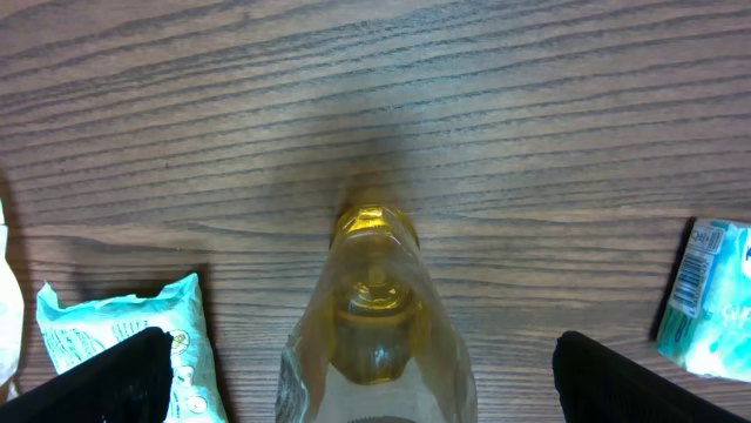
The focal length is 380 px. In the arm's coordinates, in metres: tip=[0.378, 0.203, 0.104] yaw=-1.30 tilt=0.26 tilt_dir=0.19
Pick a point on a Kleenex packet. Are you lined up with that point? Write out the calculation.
Kleenex packet: at (705, 328)
Where the gripper would land: (368, 240)
Offset right in the picture ≈ 0.163 m
Offset up in the picture ≈ -0.036 m
Picture right, in the arm's axes = (cos(yaw), sin(yaw)) = (cos(-1.30), sin(-1.30)) = (0.267, -0.964)
Picture up, in the arm's axes = (-sin(yaw), cos(yaw)) = (0.964, 0.267)
Move = offset right · picture right + offset up · picture up = 0.163 · (0.267, -0.964) + (-0.036) · (0.964, 0.267) = (0.009, -0.167) m
Target = tip + move = (0.378, 0.203) + (0.009, -0.167) = (0.387, 0.036) m
Length of the move = √(0.009² + (-0.167)²) = 0.167 m
Lined up (within 0.02 m)? 0.167 ≥ 0.02, so no
